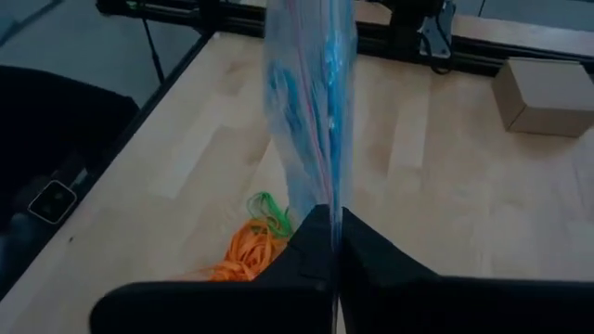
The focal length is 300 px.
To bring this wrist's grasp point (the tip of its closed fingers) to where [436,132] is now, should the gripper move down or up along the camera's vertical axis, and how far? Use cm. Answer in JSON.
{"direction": "up", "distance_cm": 7.1}

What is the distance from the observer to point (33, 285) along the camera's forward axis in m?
0.328

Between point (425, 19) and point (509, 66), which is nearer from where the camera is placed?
point (509, 66)

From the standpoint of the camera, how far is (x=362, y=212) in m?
0.375

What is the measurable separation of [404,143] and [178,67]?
0.415 m

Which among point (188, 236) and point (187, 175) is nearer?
point (188, 236)

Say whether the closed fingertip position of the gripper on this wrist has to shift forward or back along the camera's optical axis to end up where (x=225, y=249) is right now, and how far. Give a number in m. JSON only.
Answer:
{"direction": "forward", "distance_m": 0.240}

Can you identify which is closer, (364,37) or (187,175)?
(187,175)

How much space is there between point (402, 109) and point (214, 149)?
29.5 cm

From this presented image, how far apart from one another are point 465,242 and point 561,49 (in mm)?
455

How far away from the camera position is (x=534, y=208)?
1.234ft

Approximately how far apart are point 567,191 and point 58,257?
2.089ft

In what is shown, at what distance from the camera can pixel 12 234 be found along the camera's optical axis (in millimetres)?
356

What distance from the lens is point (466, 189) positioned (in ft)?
1.289

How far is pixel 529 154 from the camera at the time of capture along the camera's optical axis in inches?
16.69

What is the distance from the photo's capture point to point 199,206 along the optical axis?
382mm

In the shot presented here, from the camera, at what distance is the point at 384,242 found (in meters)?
0.075

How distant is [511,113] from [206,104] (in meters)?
0.467

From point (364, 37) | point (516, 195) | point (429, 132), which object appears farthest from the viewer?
point (364, 37)

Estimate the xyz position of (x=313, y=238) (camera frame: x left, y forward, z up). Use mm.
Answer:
(-3, 77, -18)

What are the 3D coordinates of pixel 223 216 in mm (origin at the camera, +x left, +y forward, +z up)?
(97, 374, -61)

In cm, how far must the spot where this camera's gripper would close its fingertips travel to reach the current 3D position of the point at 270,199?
28.0

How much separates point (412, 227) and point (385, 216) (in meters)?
0.034

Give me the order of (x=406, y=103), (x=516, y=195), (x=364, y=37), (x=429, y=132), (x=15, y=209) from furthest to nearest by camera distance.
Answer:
(x=364, y=37)
(x=406, y=103)
(x=429, y=132)
(x=516, y=195)
(x=15, y=209)

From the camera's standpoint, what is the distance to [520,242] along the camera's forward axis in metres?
0.351

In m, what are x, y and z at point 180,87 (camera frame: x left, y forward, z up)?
(0.206, 0.513, 0.137)

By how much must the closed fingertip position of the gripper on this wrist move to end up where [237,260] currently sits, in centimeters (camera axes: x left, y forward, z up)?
(8.0, 22.0, -8.3)
